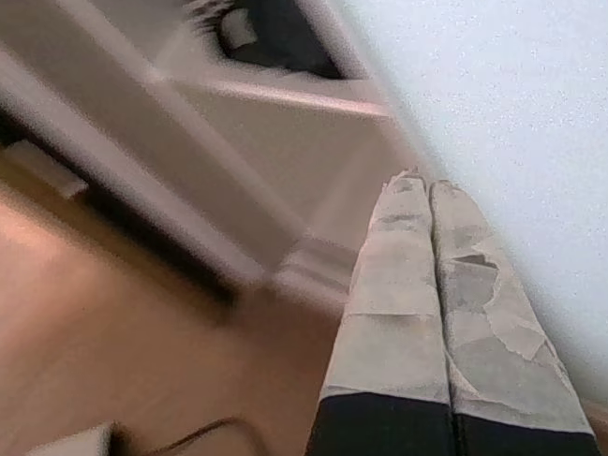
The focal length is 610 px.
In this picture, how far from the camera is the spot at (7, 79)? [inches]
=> About 32.6 inches
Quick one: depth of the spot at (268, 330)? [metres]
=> About 1.253 metres
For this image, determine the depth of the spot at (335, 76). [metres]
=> About 0.651 metres
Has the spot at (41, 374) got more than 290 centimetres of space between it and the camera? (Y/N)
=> N
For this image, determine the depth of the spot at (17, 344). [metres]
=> About 1.653 metres
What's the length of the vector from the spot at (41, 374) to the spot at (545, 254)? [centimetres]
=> About 138.6 centimetres
